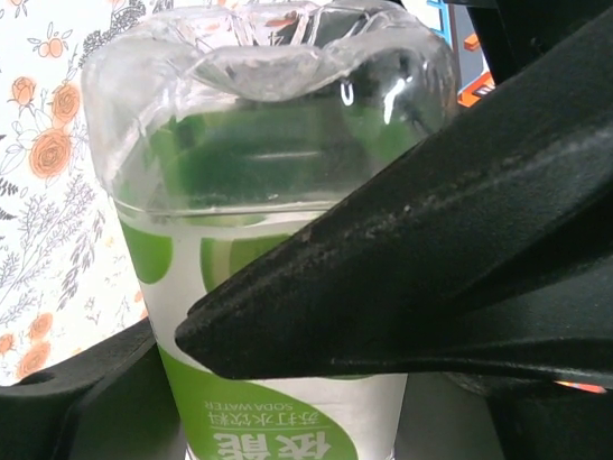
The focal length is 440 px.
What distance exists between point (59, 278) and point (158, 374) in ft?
1.28

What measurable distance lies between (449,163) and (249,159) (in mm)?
30

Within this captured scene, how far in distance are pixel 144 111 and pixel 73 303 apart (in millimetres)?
441

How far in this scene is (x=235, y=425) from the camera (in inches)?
3.63

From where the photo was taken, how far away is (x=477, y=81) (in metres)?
0.62

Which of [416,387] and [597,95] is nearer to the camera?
[597,95]

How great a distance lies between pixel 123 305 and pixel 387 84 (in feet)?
1.80

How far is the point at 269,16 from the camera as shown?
85 millimetres

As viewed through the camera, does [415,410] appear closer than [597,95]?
No

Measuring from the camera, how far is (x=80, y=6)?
1.021ft

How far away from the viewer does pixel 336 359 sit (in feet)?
0.20

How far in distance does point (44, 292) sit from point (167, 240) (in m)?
0.39

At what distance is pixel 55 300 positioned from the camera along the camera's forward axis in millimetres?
415

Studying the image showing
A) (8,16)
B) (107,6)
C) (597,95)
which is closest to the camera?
(597,95)

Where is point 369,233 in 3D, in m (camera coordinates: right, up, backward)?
(0.008, -0.001, -0.054)

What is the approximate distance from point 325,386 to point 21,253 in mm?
355

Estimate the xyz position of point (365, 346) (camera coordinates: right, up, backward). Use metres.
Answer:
(0.008, -0.016, -0.061)

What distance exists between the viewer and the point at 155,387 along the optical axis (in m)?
0.08

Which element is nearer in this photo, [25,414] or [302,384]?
[25,414]

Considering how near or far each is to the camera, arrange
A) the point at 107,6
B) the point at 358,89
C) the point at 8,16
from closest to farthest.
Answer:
the point at 358,89 → the point at 8,16 → the point at 107,6

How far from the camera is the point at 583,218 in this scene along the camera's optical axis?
5.2 cm

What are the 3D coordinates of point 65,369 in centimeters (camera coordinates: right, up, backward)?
(-4.3, -2.5, -7.7)

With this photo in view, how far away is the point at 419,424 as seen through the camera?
7.6 centimetres
